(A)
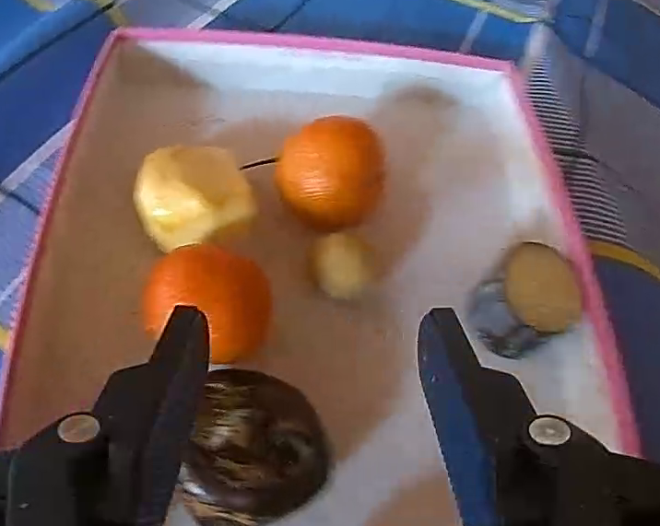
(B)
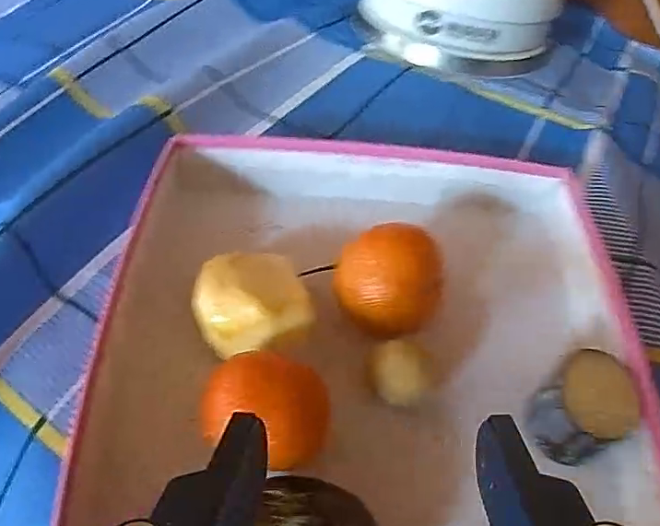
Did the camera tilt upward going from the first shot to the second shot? yes
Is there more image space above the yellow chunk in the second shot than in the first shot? yes
